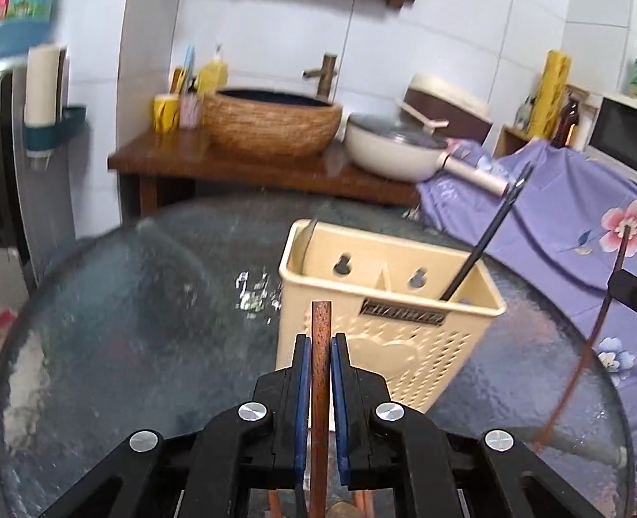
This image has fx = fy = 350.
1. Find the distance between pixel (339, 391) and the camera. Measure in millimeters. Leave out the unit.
90
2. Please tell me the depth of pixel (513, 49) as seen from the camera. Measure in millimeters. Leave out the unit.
1049
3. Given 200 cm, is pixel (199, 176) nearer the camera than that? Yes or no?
yes
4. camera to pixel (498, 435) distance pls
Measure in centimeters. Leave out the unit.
6.6
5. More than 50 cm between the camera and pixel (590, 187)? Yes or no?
yes
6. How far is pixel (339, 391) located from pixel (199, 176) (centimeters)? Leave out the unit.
79.3
